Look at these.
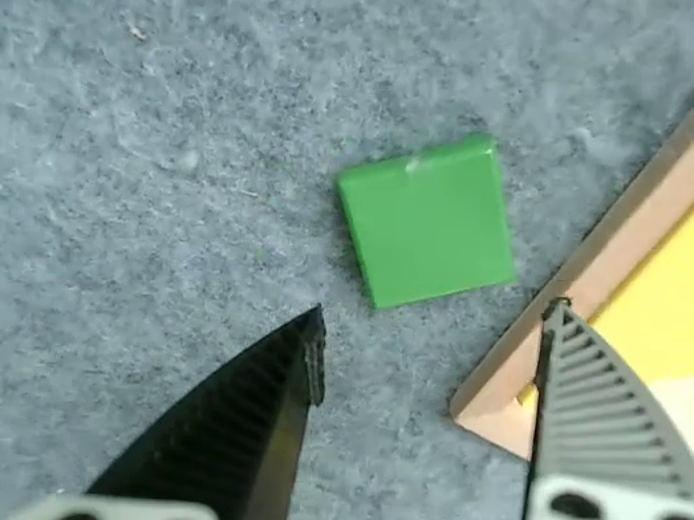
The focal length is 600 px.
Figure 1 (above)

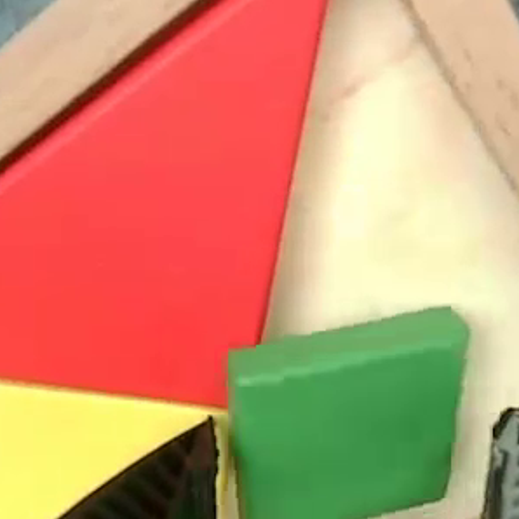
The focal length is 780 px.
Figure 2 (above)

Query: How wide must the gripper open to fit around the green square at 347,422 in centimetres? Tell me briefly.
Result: 3.5 cm or so.
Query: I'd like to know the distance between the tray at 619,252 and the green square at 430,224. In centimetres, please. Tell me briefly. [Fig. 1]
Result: 4.5 cm or so.
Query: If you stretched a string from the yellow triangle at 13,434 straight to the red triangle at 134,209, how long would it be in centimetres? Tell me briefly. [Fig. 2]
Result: Looks like 4.6 cm.
